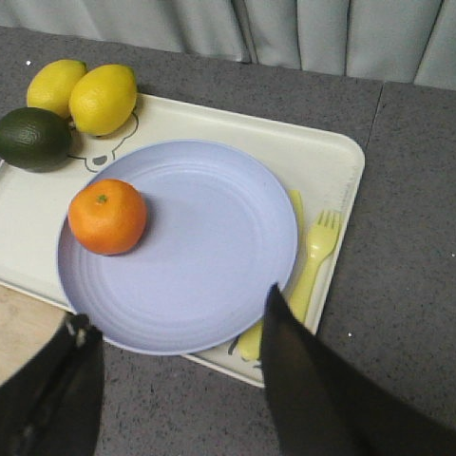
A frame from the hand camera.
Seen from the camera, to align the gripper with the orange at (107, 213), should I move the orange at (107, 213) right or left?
right
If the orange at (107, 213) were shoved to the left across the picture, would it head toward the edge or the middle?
the edge
